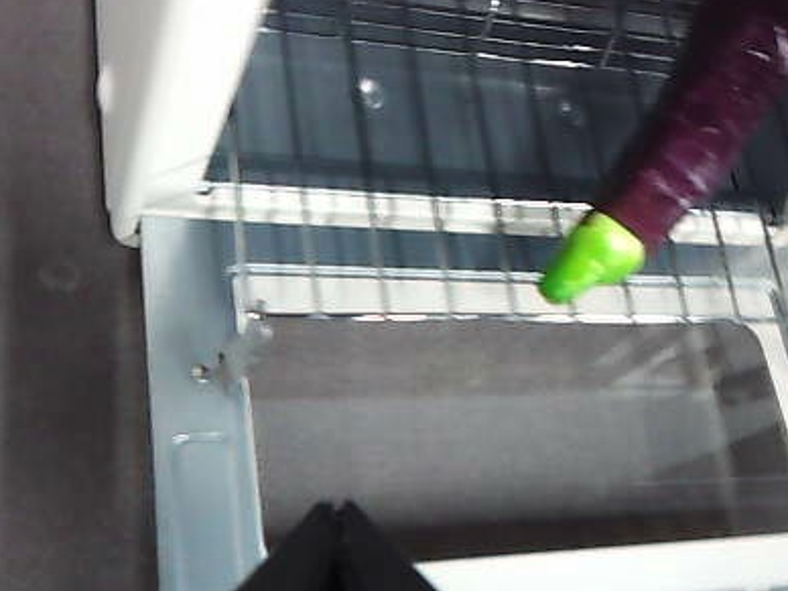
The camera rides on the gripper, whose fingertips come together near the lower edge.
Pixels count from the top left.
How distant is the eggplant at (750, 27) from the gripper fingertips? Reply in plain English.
The gap from the gripper tips to the eggplant is around 0.283 meters.
